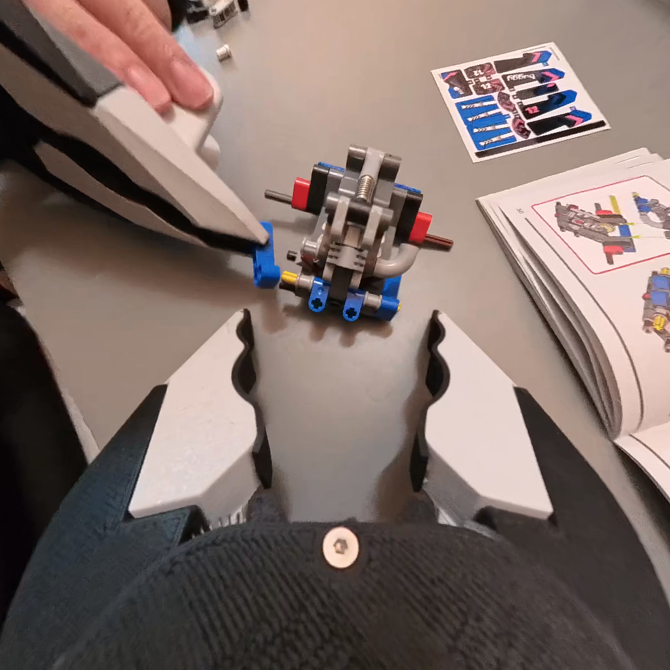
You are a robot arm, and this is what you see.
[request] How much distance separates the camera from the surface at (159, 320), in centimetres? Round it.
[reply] 16 cm
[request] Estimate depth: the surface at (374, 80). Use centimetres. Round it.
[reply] 20 cm
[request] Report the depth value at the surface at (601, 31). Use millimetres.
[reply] 201 mm
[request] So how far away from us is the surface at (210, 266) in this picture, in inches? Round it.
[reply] 7 in
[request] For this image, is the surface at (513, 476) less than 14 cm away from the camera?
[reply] yes
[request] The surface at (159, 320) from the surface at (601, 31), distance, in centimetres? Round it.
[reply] 34 cm
